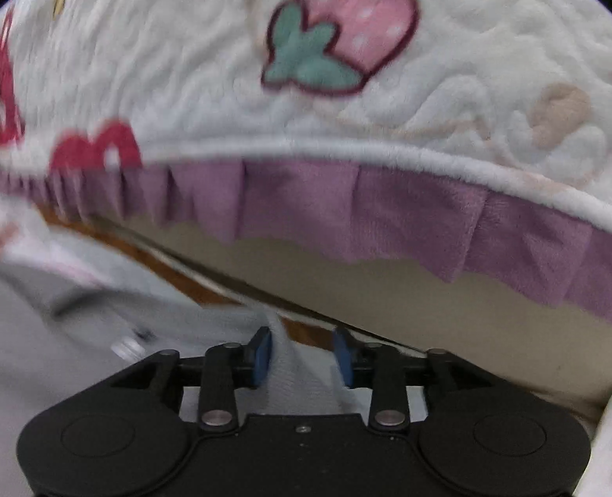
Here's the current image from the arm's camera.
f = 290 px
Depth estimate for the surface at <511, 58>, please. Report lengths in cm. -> 8.0 centimeters
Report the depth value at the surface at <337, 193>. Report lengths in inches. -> 5.5 inches
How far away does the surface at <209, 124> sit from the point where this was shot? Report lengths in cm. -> 15.1 centimeters
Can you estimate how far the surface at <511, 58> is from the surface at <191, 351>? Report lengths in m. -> 0.223 meters
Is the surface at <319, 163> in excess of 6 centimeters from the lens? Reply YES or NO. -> YES
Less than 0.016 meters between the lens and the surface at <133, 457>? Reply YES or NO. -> NO
